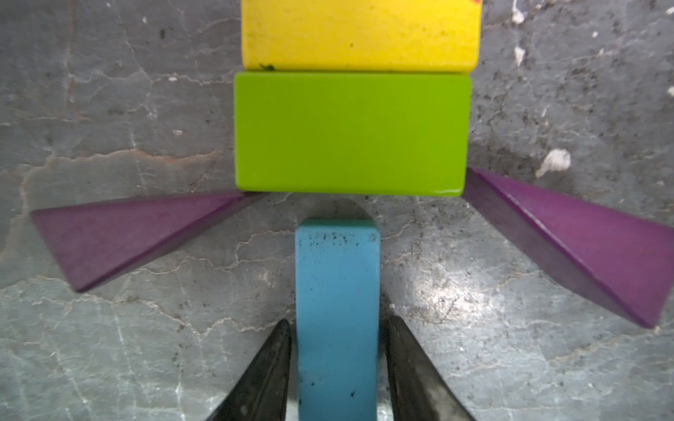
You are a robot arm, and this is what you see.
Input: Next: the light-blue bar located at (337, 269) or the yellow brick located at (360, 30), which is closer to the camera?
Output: The yellow brick.
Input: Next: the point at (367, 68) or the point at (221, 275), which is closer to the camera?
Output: The point at (367, 68).
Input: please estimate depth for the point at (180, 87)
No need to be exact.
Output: 90 millimeters.
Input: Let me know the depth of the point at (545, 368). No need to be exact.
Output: 98 millimeters.
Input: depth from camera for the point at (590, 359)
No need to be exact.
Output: 97 millimeters.
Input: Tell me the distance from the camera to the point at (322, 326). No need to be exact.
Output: 83 millimeters.
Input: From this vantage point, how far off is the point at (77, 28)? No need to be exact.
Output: 89 millimeters.
